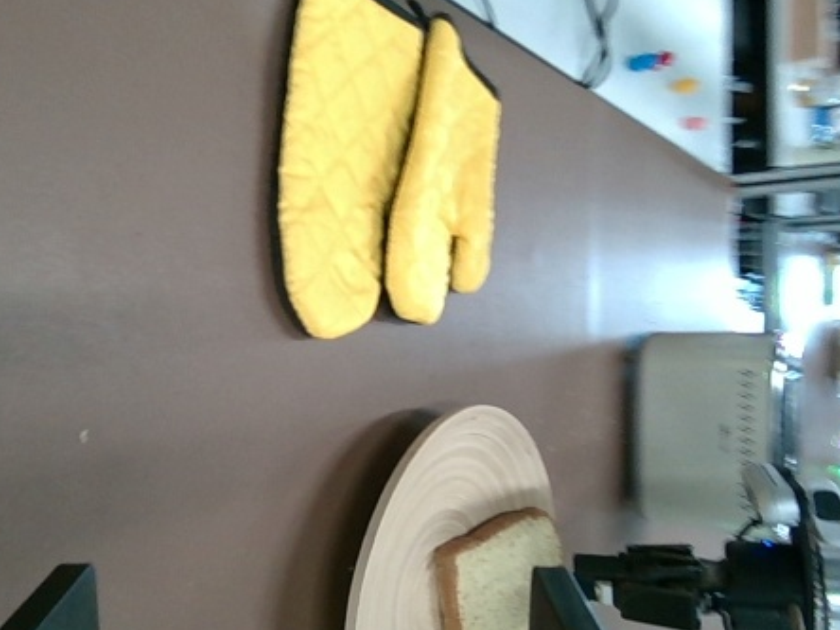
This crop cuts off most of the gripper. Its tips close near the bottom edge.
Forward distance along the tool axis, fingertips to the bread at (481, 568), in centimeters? Looks like 40.4 centimeters.
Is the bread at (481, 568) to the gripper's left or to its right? The bread at (481, 568)? right.
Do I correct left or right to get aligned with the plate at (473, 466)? I'm going with right.
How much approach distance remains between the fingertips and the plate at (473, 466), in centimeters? 42.7 centimeters.
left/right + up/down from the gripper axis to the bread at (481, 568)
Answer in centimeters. Move the gripper 10.6 centimeters to the right and 16.2 centimeters down.
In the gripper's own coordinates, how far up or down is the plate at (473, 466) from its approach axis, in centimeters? The gripper's vertical error to the plate at (473, 466), expressed in its own frame, is 8.5 centimeters down.
